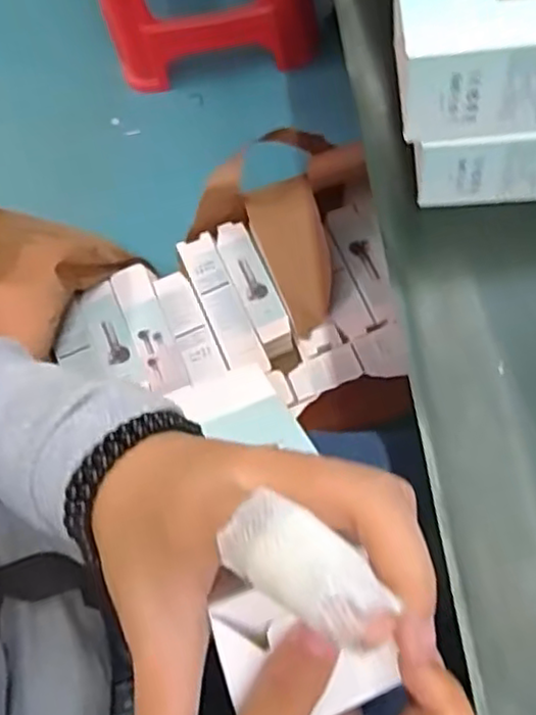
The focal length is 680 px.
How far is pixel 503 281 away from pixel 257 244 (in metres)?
0.768

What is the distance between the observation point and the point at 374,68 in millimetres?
399

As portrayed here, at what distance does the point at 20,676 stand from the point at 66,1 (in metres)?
1.814

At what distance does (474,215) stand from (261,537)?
26.4 centimetres

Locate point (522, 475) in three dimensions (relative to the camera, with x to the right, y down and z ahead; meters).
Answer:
(0.122, 0.055, 0.319)

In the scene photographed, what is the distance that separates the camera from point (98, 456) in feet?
0.829

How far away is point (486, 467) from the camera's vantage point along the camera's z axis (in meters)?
0.325

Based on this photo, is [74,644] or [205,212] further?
[205,212]

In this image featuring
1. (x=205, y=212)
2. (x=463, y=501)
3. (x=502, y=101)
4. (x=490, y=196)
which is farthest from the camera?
(x=205, y=212)

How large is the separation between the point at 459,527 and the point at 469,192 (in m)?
0.174

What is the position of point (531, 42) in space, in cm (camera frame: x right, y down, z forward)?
(10.6, -12.7, 25.4)

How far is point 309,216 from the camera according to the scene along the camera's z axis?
1.094m

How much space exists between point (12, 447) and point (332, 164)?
35.02 inches

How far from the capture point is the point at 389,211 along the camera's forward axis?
378mm

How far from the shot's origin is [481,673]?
0.988ft

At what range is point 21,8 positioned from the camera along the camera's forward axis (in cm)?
180.3

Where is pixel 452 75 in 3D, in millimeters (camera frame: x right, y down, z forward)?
(78, -119, 270)

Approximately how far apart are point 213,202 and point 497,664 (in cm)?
93.0

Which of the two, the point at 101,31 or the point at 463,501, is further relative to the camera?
the point at 101,31

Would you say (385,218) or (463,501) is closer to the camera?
(463,501)

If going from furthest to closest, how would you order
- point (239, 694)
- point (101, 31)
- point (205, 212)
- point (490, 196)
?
point (101, 31) > point (205, 212) > point (490, 196) > point (239, 694)

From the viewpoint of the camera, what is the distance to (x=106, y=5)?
1.211 meters

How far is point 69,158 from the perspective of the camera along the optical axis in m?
2.062
